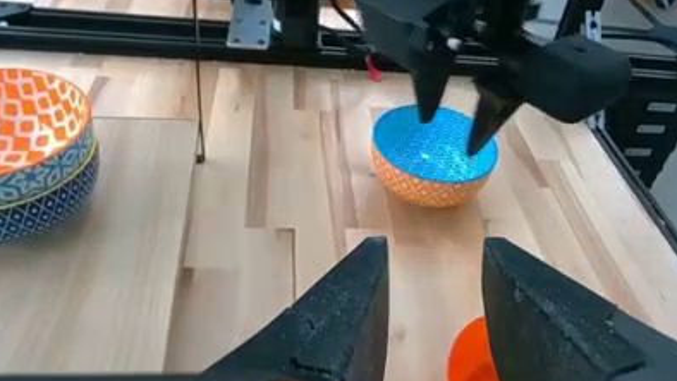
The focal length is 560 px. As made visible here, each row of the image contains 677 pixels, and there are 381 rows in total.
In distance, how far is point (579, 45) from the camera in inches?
11.50

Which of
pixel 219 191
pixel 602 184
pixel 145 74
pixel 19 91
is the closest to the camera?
pixel 19 91

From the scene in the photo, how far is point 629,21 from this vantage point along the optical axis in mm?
3149

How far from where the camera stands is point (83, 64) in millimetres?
653

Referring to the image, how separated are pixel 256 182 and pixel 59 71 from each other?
11.24 inches

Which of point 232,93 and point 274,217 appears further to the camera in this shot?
point 232,93

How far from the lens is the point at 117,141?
0.492m

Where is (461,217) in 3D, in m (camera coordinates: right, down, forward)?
(0.118, 0.025, 0.526)

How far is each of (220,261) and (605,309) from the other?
0.411 m

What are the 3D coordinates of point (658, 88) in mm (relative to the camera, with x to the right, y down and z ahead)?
(462, -147, 757)

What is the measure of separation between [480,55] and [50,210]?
0.533 metres

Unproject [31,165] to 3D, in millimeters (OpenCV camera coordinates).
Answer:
(-183, -15, 349)

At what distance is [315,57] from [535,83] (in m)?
0.446

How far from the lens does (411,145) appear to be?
0.555 meters

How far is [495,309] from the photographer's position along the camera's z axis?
9.4cm

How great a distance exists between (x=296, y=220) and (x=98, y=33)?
0.374 m

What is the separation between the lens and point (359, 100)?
2.154 feet

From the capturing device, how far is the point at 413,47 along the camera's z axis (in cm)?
28.5

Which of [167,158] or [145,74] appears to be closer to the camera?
[167,158]

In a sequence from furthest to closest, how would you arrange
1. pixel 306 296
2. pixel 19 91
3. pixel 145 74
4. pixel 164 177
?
pixel 145 74 → pixel 164 177 → pixel 19 91 → pixel 306 296

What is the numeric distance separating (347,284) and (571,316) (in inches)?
1.25

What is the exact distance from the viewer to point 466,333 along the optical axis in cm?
38.3

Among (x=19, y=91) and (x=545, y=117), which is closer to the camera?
(x=19, y=91)
